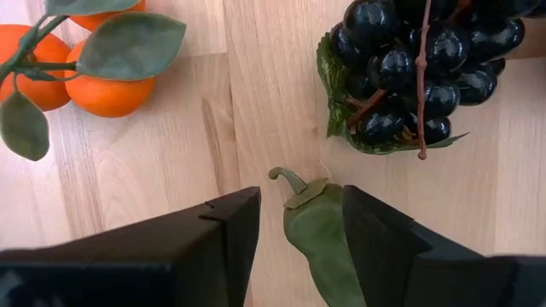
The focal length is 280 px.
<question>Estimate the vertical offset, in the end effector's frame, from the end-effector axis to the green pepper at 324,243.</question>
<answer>Shift 0.031 meters down.</answer>
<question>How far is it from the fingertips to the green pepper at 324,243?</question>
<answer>About 0.036 meters from the green pepper at 324,243.</answer>
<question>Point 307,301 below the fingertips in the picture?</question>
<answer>Yes.</answer>
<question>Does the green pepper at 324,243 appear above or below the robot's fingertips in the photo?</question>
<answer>The green pepper at 324,243 appears below the robot's fingertips in the photo.</answer>
